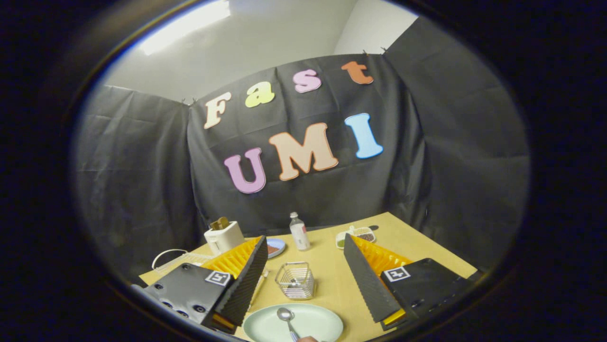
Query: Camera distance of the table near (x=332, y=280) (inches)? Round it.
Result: Approx. 14 inches.
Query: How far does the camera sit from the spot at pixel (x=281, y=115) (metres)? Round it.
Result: Approx. 0.96 metres.
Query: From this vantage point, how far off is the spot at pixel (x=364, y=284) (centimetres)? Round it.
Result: Approx. 8 centimetres.
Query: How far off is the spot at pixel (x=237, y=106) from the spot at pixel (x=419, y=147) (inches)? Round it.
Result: Approx. 52 inches.
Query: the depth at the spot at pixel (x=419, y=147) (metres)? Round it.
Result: Approx. 0.77 metres.
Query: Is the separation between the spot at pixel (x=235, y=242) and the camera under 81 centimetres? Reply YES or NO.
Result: YES.
